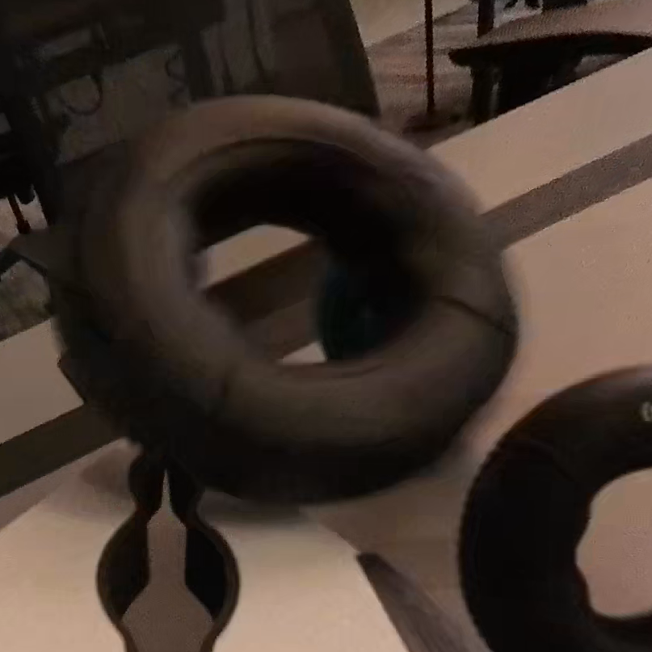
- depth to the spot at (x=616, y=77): 64 cm.
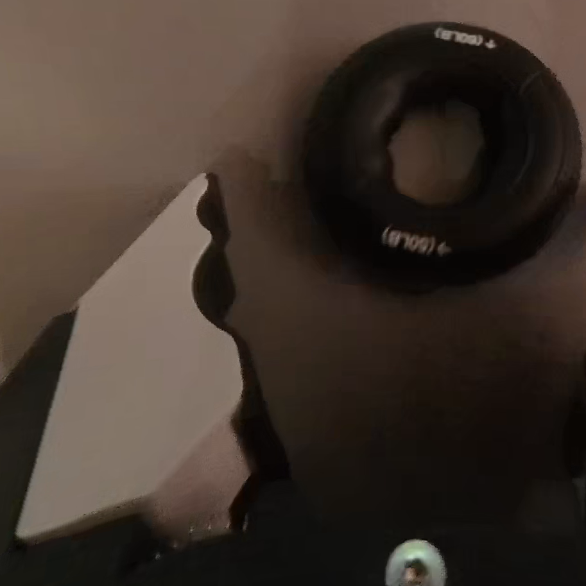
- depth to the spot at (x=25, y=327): 17 cm.
